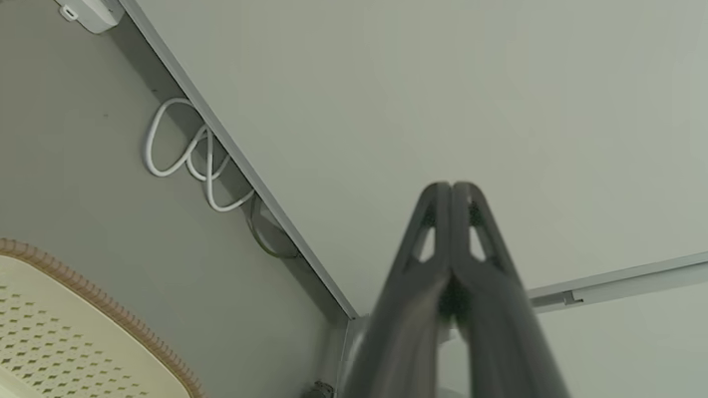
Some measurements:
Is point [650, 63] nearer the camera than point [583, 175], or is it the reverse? Point [650, 63].
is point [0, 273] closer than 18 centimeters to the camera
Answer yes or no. No.
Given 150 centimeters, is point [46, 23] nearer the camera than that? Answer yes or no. Yes.
